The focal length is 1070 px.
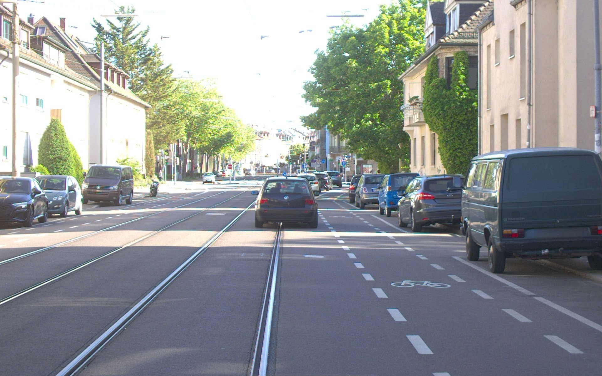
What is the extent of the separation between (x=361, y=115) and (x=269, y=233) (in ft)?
124

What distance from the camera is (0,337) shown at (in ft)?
32.5

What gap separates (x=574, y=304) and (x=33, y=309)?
21.2 feet

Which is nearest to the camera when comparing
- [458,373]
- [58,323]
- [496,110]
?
[458,373]

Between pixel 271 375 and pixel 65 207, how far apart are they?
30699 mm

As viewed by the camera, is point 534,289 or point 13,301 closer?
point 13,301

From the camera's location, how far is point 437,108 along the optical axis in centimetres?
4587

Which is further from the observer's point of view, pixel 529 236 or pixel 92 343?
pixel 529 236

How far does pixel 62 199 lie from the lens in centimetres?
3777

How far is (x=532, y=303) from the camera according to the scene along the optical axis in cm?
1318

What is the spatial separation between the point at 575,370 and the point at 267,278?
754 centimetres

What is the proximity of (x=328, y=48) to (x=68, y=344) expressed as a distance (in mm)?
58700

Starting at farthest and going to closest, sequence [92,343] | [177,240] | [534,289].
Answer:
[177,240] → [534,289] → [92,343]

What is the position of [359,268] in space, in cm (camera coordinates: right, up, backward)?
(99, -138, -1771)

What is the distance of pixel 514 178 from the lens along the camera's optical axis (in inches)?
628

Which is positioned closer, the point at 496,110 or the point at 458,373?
the point at 458,373

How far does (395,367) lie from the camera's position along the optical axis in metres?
8.59

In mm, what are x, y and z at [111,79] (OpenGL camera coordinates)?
(-13208, 7362, -75647)

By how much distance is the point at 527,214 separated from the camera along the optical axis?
15.8 metres

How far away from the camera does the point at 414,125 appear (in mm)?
56205

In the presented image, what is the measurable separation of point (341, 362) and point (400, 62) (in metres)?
55.1

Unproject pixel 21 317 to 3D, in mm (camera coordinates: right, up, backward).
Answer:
(-2938, -1396, -11353)

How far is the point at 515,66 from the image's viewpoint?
33.4 meters
